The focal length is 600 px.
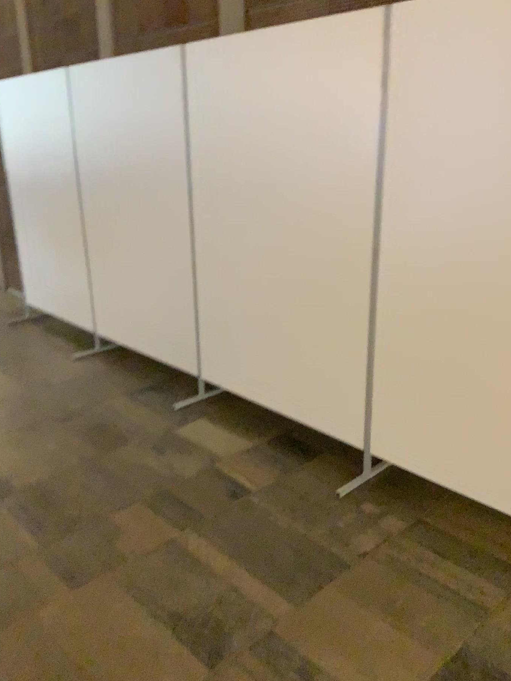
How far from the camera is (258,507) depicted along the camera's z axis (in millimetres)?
2573

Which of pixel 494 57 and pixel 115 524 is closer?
pixel 494 57

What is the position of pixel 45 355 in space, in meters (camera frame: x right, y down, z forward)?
(-1.53, 0.11, 4.39)

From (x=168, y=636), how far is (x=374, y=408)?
1226mm

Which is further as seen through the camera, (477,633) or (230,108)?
(230,108)

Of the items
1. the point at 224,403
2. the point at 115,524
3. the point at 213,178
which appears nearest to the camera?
the point at 115,524

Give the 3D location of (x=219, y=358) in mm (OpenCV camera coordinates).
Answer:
(-202, 101, 3371)

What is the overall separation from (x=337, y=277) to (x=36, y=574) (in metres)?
1.65

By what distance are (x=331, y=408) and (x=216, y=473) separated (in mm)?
619

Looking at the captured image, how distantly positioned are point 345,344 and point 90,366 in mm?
2162

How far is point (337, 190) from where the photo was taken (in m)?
2.48

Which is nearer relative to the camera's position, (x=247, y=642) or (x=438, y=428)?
(x=247, y=642)

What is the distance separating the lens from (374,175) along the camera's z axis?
2331mm

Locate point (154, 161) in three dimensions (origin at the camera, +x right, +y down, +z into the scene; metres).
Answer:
(-0.56, -1.00, 3.36)

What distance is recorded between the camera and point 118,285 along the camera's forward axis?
400cm

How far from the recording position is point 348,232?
2.49 metres

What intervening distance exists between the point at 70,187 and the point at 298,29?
2.29 meters

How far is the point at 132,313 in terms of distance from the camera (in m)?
3.94

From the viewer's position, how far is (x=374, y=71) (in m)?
2.22

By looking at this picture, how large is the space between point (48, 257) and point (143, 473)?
2.51m

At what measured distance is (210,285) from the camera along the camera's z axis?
327 centimetres

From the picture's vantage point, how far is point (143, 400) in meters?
3.60

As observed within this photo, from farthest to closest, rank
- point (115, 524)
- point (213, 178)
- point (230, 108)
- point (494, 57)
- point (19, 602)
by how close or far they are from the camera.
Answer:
point (213, 178)
point (230, 108)
point (115, 524)
point (19, 602)
point (494, 57)
